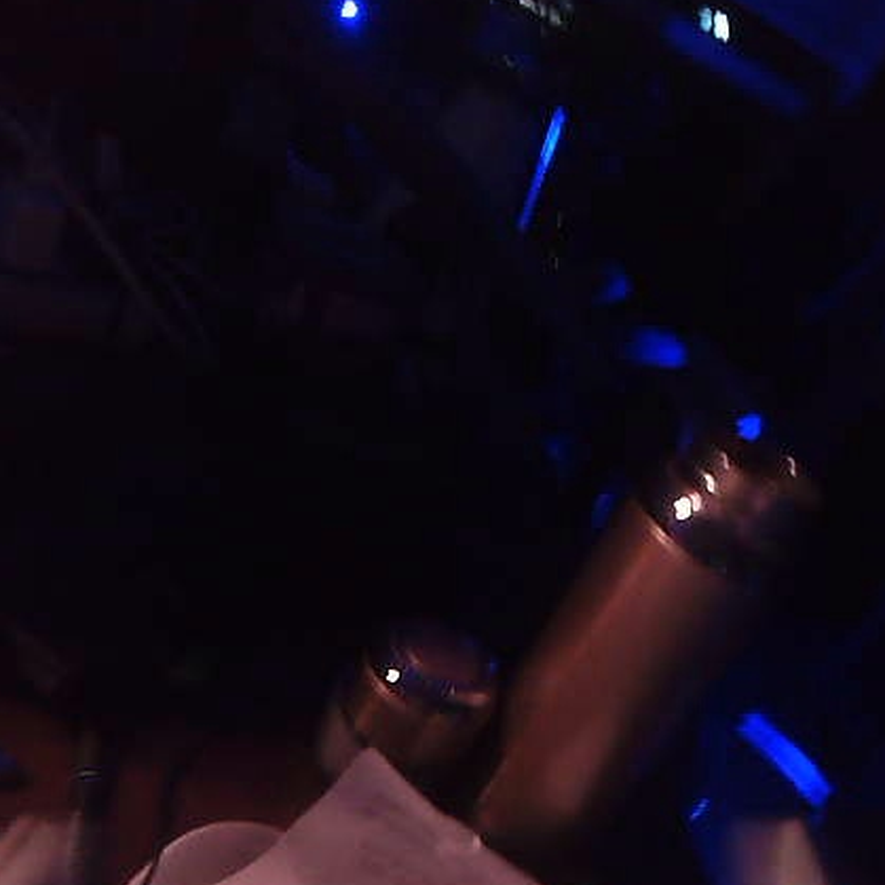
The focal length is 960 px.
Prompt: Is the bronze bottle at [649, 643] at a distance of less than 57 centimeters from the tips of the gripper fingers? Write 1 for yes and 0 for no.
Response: 1

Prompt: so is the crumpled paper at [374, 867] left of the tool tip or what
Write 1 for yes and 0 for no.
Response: 1

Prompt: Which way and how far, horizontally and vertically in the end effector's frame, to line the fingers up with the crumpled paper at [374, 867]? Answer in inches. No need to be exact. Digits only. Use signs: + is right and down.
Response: (-1, 6)

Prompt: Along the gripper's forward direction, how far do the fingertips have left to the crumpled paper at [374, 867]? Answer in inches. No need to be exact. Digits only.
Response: 4

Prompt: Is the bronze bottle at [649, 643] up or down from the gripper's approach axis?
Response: down

